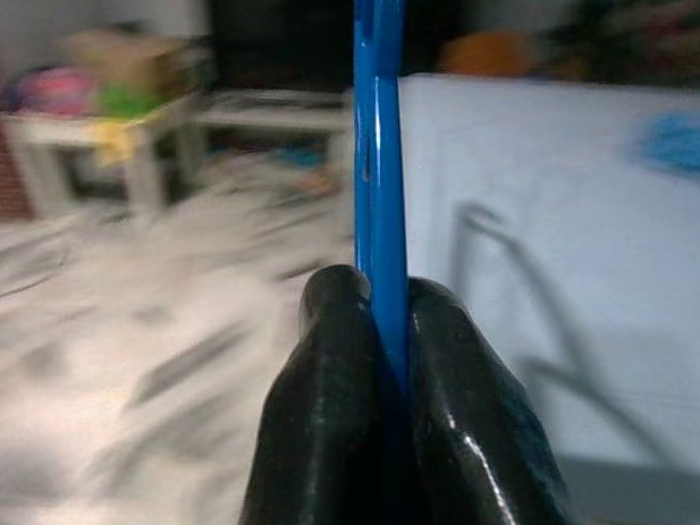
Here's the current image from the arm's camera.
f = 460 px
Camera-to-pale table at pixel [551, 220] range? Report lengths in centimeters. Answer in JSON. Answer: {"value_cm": 35.4}
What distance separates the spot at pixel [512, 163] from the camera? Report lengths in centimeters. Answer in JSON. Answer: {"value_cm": 46.1}
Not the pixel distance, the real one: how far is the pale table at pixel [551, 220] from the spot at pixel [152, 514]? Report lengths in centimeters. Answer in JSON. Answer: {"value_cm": 88.7}
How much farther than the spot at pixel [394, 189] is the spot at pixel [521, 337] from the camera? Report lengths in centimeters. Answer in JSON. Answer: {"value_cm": 14.9}
